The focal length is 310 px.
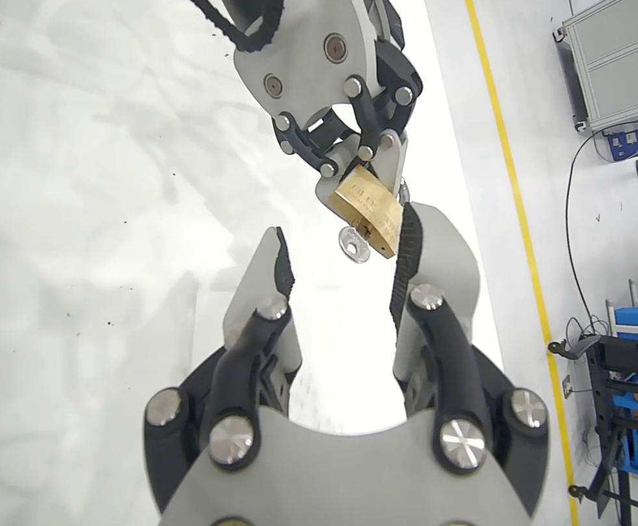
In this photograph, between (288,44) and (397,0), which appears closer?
(288,44)

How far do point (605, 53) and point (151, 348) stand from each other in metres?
3.493

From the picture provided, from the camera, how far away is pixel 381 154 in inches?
6.03

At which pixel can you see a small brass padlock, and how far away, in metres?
[368, 206], 0.156 metres

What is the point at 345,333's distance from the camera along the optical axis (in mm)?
365

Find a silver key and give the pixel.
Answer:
[354, 241]

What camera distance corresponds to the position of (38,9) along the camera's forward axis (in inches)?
9.36

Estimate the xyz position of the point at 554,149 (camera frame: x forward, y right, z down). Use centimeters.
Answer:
(211.1, 178.2, -84.7)

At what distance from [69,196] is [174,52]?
0.553ft

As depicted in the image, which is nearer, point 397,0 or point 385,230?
point 385,230

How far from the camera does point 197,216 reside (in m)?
0.298

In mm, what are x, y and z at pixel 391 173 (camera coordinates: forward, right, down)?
(158, 40, -47)

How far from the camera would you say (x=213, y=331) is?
0.303 metres

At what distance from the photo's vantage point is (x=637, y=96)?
1.984m

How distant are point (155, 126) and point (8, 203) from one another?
5.16 inches

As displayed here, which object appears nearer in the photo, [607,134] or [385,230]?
[385,230]

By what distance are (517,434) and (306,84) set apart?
0.486ft

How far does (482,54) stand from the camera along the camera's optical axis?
1.766 metres

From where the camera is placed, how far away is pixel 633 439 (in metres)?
2.129
